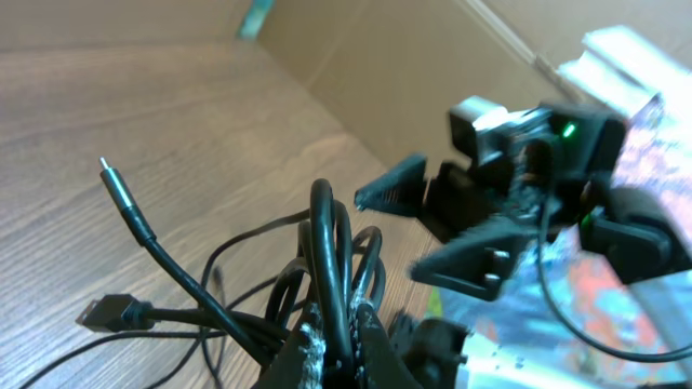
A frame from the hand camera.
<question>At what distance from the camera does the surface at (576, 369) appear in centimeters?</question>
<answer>103.5 cm.</answer>
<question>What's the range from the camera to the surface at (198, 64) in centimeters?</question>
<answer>Maybe 78.6 cm.</answer>
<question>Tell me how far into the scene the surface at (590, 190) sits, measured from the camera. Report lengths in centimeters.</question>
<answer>Somewhere near 30.5 cm.</answer>
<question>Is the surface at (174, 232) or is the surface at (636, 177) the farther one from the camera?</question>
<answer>I think the surface at (636, 177).</answer>
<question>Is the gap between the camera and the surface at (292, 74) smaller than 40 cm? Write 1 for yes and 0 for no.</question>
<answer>0</answer>
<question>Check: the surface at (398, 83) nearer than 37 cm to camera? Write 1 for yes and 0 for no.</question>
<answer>0</answer>
